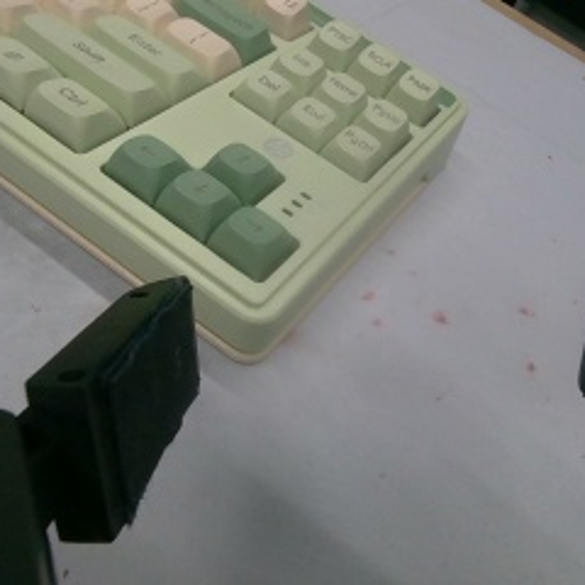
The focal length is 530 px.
Q: Who is nearer to the camera, the Ctrl at (67, 110) or the keyboard?
A: The Ctrl.
Q: How much is the width of the Ctrl at (67, 110)? In centimeters, please.
A: 1.6cm.
Q: What's the length of the vector from the Ctrl at (67, 110) to the keyboard at (218, 132)? In centimeters, please.
A: 4.4cm.
